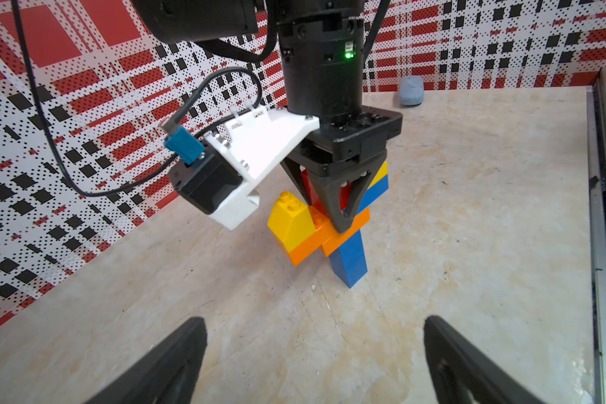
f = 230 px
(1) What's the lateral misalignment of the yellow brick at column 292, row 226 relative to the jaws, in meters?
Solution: About 0.016 m left, I think.
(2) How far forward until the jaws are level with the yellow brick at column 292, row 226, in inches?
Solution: Roughly 3.7 in.
